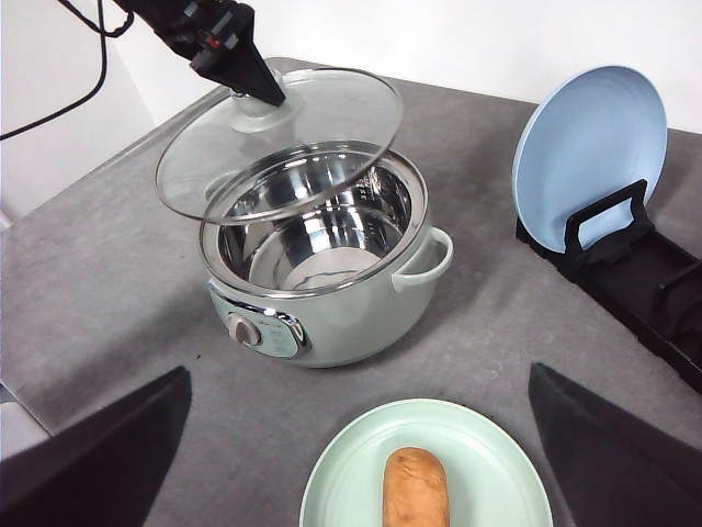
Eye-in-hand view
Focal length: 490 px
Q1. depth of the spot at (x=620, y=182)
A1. ~0.56 metres

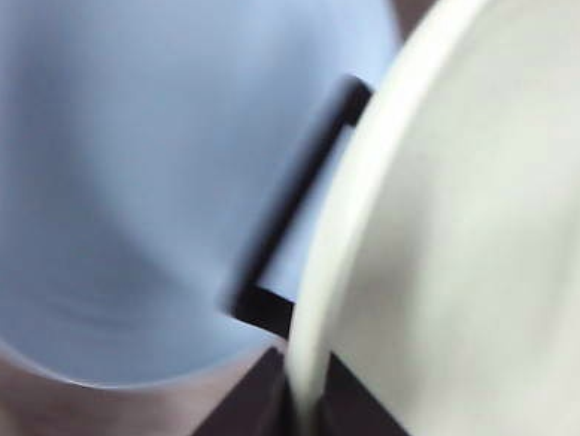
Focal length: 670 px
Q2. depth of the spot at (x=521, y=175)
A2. ~0.15 metres

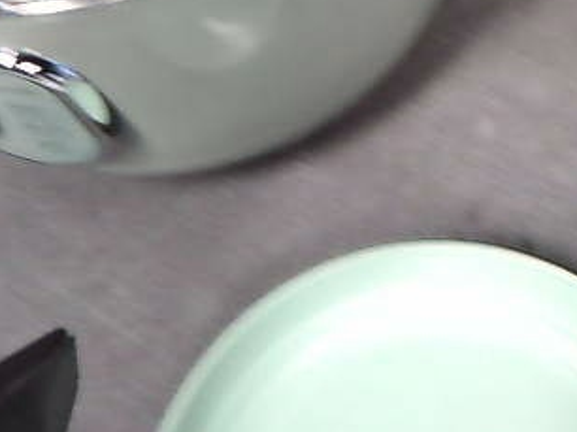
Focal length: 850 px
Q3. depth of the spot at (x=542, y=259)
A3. ~0.33 metres

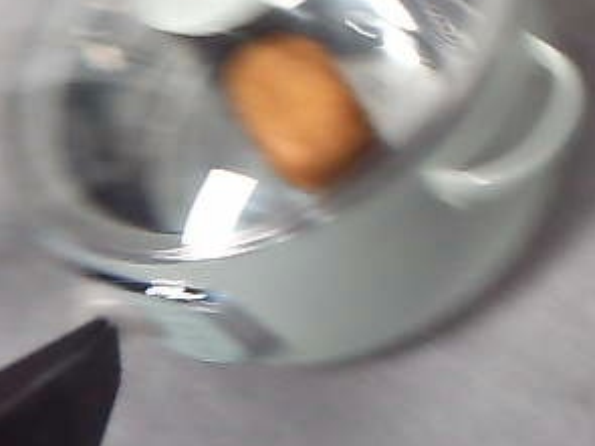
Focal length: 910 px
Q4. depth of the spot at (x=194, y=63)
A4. ~0.50 metres

